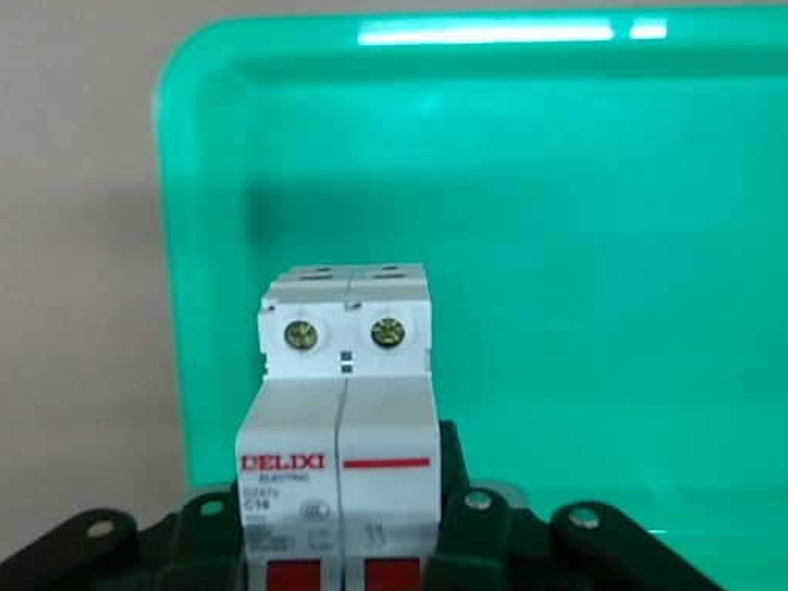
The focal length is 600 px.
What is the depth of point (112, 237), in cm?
27.5
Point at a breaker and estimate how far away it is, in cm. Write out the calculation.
Location: (338, 442)
Endpoints: (238, 434), (439, 434)
Size in the image = 439 - 238 = 201 px
True size: about 3.6 cm
Distance from the camera = focal length * true size / size in the image = 600 * 3.6 / 201 = 10.7 cm
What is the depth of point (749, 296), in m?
0.268
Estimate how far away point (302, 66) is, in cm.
23.9
